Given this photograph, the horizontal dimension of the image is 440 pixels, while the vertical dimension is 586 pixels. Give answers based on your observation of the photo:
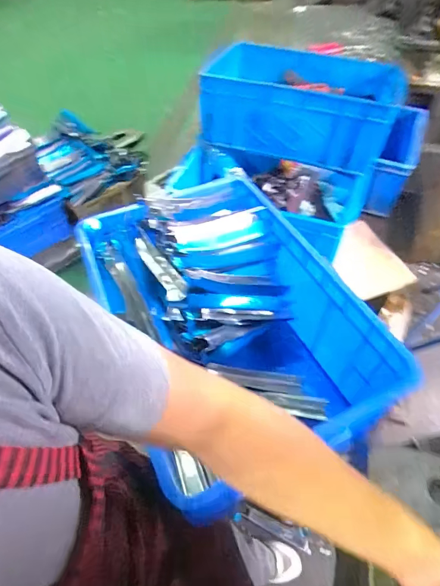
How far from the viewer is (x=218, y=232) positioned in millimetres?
666

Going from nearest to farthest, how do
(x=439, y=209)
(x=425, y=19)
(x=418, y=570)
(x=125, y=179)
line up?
(x=418, y=570), (x=425, y=19), (x=439, y=209), (x=125, y=179)

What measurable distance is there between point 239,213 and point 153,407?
48.9 cm

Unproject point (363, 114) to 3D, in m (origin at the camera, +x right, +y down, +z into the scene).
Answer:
(0.320, -0.399, 0.831)

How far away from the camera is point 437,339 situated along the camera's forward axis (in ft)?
3.403

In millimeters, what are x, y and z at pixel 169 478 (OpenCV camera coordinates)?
(-53, 194, 371)

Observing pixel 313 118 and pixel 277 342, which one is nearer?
pixel 277 342

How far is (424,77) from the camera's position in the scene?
1.022m

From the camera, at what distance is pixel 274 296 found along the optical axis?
2.236 feet

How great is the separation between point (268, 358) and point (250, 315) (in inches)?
3.81

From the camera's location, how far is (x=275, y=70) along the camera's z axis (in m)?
1.064

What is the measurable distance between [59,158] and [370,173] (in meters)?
1.240

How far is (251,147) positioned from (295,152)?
12.0 centimetres

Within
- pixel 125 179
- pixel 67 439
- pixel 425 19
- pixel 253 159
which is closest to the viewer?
pixel 67 439

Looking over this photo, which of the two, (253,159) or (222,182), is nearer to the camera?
(222,182)

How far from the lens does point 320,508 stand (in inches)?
11.83

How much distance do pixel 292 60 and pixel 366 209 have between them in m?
0.471

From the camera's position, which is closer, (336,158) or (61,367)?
(61,367)

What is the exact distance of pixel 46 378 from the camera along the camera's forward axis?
0.194 m

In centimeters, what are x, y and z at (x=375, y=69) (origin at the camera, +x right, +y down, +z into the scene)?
(42.1, -60.5, 101.2)

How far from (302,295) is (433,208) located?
1.040 metres

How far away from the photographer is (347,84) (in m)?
1.037

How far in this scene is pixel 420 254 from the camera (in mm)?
1595
